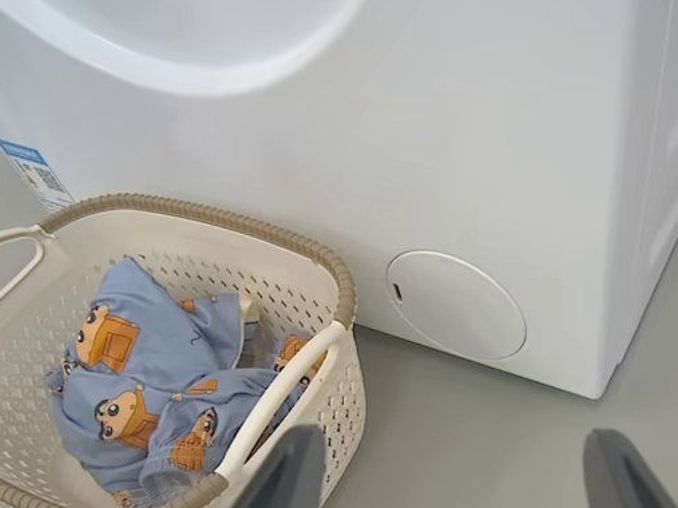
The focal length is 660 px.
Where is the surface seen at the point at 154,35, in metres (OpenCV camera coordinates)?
(-0.111, -0.133, 0.440)

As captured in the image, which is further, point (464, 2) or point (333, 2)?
point (333, 2)

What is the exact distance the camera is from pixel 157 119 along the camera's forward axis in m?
0.477

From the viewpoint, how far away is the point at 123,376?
1.471 feet

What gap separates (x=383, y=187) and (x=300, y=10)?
0.102m

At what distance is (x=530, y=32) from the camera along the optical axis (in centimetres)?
27.0

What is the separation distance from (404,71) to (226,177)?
19.0 cm

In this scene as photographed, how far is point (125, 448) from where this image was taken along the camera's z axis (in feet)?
1.487

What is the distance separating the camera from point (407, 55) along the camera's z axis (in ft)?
1.035

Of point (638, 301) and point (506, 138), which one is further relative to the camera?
point (638, 301)

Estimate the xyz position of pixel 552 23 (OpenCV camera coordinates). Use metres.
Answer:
(0.084, -0.091, 0.261)

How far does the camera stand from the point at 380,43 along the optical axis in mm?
321

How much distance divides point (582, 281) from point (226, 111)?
9.27 inches

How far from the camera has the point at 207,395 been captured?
40.7 centimetres

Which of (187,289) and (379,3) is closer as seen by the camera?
(379,3)

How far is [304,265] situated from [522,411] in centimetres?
18.3

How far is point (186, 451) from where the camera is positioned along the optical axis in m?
0.390

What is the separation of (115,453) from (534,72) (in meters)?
0.360

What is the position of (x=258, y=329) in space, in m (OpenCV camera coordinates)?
(-0.058, 0.056, 0.497)

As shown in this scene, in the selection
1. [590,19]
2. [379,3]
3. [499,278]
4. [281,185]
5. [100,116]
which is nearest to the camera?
[590,19]

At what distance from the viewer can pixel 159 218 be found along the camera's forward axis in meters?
0.515

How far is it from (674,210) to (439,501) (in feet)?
0.867

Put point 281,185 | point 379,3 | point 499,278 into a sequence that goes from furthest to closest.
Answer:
point 281,185
point 499,278
point 379,3
